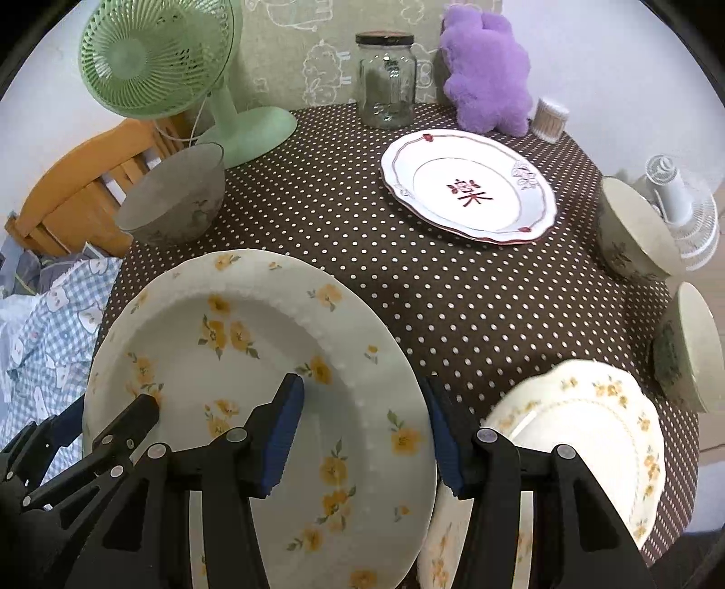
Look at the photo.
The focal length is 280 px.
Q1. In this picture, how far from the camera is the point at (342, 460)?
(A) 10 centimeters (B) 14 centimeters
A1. (A) 10 centimeters

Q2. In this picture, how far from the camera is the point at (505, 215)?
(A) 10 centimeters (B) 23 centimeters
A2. (B) 23 centimeters

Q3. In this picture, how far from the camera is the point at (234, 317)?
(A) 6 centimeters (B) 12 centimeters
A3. (B) 12 centimeters

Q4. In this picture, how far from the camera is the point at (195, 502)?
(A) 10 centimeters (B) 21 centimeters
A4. (A) 10 centimeters

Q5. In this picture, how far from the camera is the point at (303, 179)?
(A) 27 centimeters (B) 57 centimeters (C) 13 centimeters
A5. (A) 27 centimeters

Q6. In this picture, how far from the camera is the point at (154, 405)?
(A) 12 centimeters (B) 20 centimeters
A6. (A) 12 centimeters

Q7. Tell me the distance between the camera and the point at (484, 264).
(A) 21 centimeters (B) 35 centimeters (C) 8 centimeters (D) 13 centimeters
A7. (A) 21 centimeters

